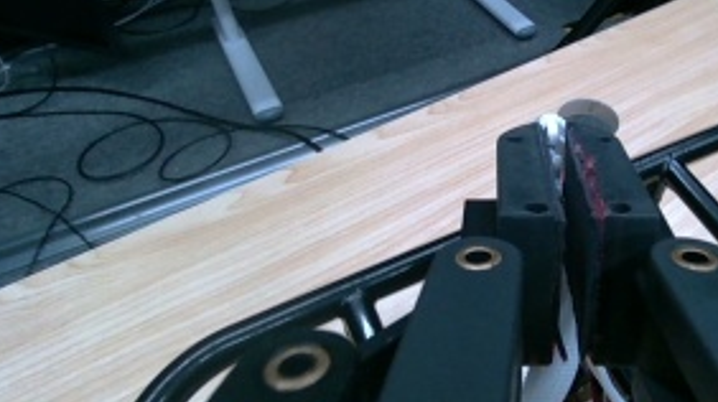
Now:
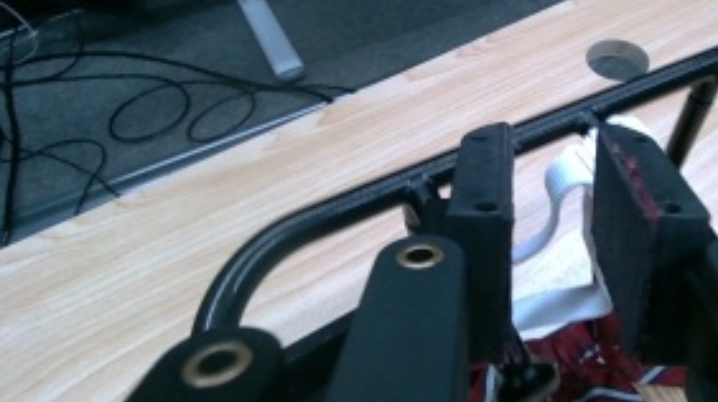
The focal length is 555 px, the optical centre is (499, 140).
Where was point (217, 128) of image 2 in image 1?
[191, 167]
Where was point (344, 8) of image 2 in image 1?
[326, 49]
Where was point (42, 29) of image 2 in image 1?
[14, 63]
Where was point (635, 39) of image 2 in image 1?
[606, 98]
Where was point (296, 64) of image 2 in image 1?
[275, 104]
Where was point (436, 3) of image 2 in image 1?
[418, 45]
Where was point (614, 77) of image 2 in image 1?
hidden
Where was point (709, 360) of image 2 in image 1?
on the gripper
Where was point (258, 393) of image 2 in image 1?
on the gripper
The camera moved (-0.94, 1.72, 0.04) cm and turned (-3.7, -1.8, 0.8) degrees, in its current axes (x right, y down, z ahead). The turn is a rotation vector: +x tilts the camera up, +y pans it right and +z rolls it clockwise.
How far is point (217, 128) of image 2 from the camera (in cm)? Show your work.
Match in image 1: (191, 167)
Lens distortion: small
Without the rotation = (191, 167) rotated by (3.7, 1.8, -0.8) degrees = (214, 135)
Shift in y = 135 − 128 = 7 px, too small to triangulate
Depth by eye ≈ 126.3 cm
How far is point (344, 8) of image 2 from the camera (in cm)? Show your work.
Match in image 1: (326, 49)
Lens distortion: small
Without the rotation = (326, 49) rotated by (3.7, 1.8, -0.8) degrees = (341, 15)
Shift in y = 15 − 8 = 7 px, too small to triangulate
Depth by eye ≈ 156.1 cm
